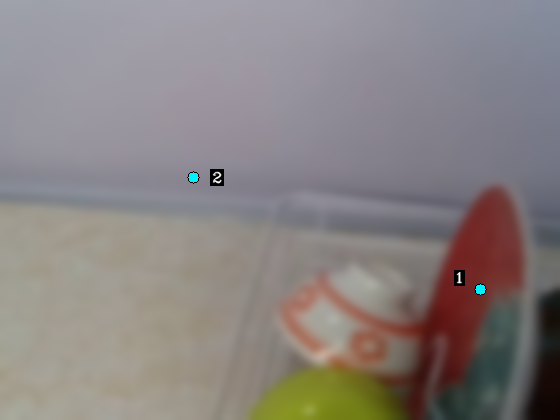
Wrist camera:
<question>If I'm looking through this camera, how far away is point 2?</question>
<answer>63.5 cm</answer>
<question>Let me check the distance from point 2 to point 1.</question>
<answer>36.1 cm</answer>
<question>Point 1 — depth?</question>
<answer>36.1 cm</answer>
